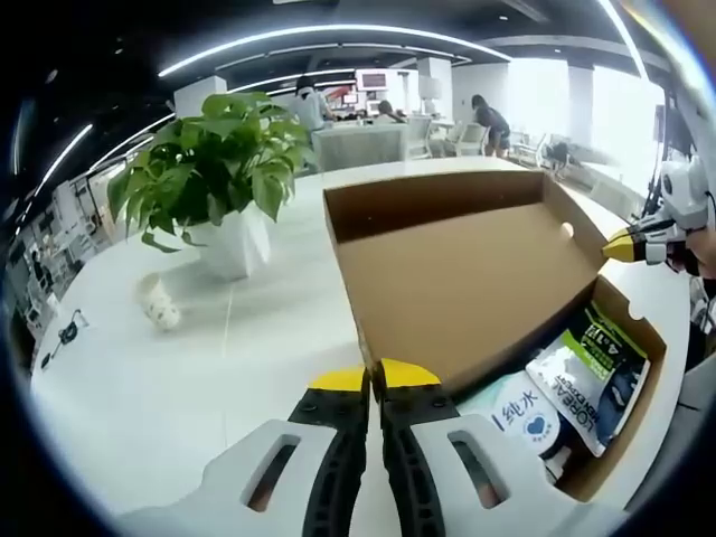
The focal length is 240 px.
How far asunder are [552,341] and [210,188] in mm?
439

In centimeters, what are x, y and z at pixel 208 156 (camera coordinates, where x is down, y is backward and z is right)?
(-13.6, -23.7, -20.8)

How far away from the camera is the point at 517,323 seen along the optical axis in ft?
0.53

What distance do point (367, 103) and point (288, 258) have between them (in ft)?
11.39

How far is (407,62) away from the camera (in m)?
4.54

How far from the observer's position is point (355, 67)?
184.96 inches

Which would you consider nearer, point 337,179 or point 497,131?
point 337,179

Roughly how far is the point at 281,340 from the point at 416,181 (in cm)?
24.5

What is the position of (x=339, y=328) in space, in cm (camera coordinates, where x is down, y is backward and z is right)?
(8.6, -29.1, -3.5)

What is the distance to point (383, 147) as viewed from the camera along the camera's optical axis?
3.263ft

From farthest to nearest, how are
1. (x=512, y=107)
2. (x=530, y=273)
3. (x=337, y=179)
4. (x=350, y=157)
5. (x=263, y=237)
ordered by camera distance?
(x=512, y=107) > (x=350, y=157) > (x=337, y=179) > (x=263, y=237) > (x=530, y=273)

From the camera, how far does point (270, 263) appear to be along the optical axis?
416 mm

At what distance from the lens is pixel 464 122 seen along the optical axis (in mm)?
2375

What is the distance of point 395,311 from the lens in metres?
0.17

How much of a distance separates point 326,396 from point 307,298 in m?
0.27

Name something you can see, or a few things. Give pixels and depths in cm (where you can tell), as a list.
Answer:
- leafy plant (213, 168): 24.9 cm
- white pot (237, 241): 34.2 cm
- brown cardboard shoe box (632, 324)

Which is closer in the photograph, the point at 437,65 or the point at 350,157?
the point at 350,157

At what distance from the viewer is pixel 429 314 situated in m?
0.17
